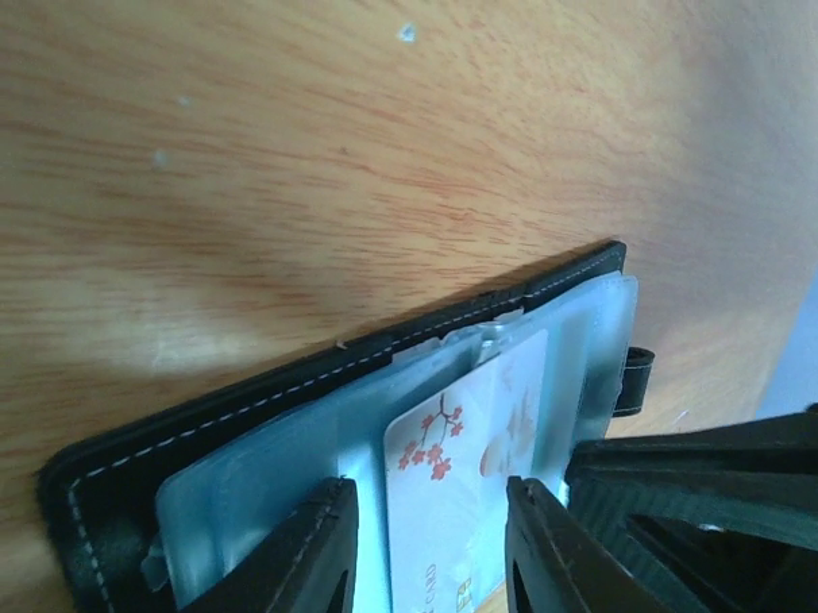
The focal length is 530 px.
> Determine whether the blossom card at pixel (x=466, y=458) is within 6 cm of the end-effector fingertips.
yes
